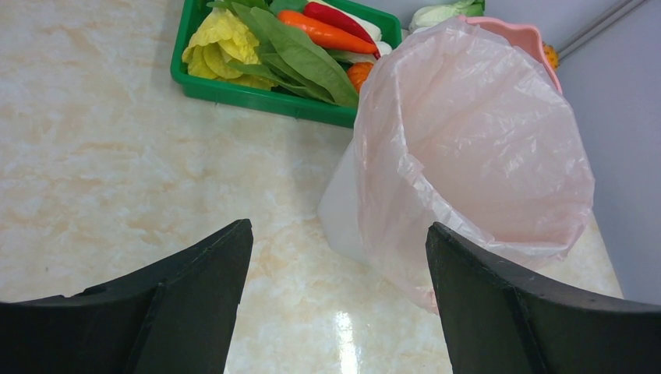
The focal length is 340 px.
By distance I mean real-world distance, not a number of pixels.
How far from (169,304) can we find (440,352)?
1.739 ft

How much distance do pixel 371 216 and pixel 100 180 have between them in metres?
0.358

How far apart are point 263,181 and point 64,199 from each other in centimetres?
24.5

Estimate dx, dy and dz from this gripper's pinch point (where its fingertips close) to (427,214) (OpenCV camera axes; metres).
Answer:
(0.068, 0.001, 0.101)

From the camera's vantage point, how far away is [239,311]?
1.424 ft

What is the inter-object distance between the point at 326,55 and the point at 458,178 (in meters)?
0.258

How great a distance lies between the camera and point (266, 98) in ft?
1.608

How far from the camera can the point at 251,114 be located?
21.02 inches

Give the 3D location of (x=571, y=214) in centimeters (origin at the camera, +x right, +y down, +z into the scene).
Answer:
(20.9, 2.4, 29.5)

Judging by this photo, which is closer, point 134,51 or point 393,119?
point 393,119

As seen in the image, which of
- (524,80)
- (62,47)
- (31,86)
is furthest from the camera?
(62,47)

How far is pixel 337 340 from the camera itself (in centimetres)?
46.4

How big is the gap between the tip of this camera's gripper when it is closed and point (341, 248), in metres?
0.348

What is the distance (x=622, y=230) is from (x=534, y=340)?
0.941 metres

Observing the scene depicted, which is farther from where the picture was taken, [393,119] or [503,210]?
[503,210]

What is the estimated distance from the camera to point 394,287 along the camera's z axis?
522mm

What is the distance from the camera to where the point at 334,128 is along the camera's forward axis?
1.914 feet

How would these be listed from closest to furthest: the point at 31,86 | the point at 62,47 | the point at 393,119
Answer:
the point at 393,119 < the point at 31,86 < the point at 62,47

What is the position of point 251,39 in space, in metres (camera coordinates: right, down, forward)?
(-0.117, -0.205, 0.465)

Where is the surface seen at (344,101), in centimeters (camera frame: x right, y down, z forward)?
(1.3, -13.2, 52.1)

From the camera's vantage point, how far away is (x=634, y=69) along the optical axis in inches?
29.64

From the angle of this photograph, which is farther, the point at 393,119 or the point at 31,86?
the point at 31,86

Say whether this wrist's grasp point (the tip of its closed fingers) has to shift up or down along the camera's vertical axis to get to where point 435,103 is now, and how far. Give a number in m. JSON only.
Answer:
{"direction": "up", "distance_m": 0.114}

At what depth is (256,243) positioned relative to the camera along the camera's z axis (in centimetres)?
47.0

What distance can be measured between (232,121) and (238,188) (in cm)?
10.9

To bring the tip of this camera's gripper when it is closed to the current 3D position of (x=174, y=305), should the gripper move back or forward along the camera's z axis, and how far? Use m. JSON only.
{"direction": "back", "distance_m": 0.069}

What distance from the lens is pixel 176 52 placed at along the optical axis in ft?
1.497
